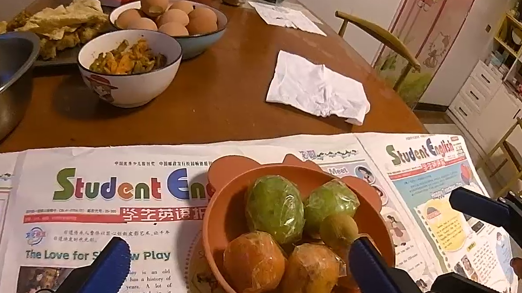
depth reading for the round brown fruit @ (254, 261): 16 cm
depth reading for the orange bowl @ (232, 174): 21 cm
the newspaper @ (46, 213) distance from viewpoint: 18 cm
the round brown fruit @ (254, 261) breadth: 4 cm
